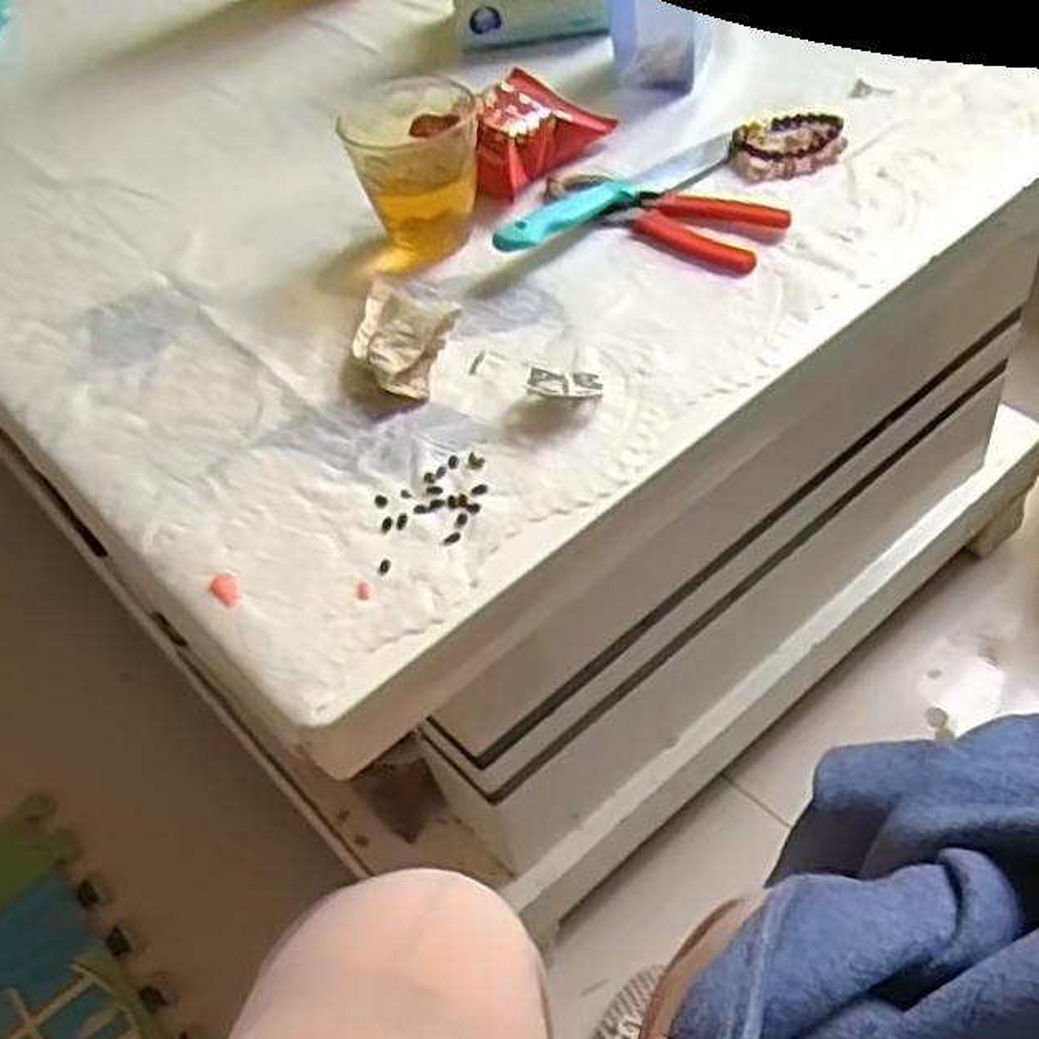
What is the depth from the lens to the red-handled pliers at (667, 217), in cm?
65.3
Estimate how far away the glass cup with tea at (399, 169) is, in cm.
66.0
